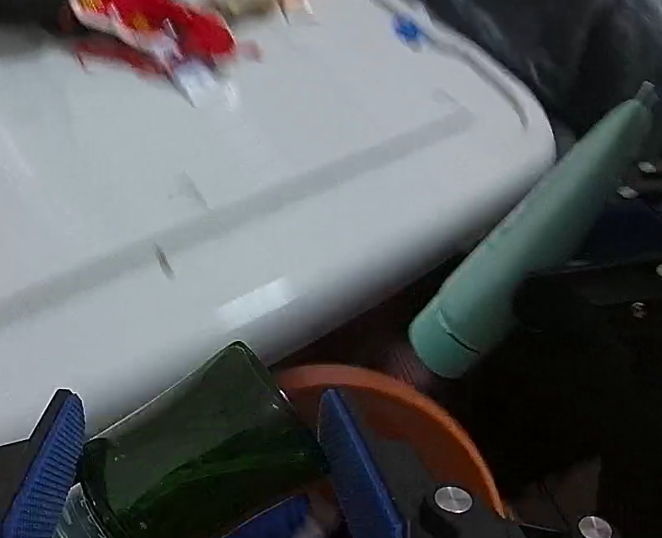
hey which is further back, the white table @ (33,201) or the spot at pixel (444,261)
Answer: the spot at pixel (444,261)
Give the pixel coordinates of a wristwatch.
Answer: not visible
